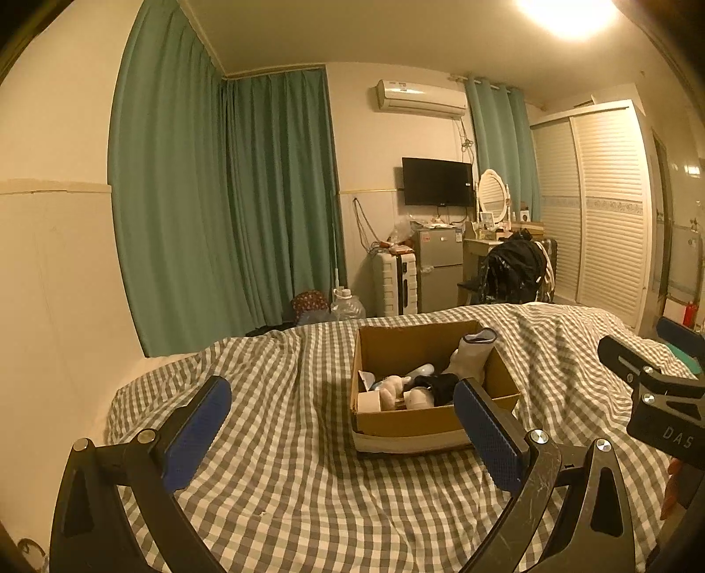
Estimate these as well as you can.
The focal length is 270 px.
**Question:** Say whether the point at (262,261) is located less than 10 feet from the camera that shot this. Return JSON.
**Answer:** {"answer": true}

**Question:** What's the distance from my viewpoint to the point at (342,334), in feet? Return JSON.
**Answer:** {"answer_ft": 2.1}

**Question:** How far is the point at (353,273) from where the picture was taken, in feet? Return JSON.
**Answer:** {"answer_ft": 8.0}

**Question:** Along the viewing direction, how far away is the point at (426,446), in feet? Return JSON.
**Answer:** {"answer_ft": 1.0}

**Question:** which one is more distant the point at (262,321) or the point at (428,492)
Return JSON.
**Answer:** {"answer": "point at (262,321)"}

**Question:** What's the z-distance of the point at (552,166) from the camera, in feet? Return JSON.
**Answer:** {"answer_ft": 6.6}

